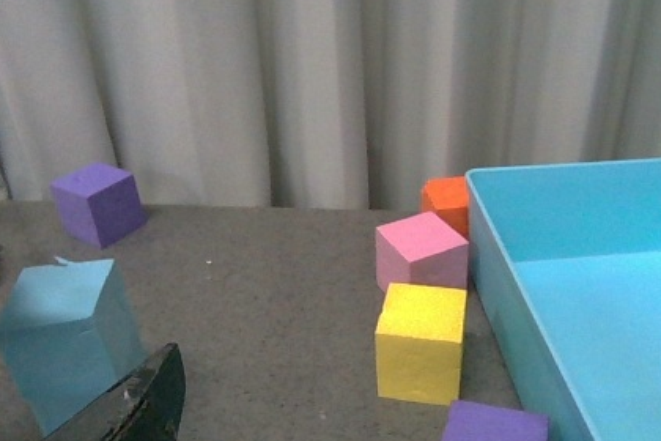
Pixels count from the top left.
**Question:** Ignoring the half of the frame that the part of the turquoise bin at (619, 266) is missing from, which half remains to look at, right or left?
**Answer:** right

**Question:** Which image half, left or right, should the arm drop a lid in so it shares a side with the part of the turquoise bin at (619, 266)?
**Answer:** right

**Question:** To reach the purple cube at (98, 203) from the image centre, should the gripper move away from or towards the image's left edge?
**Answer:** towards

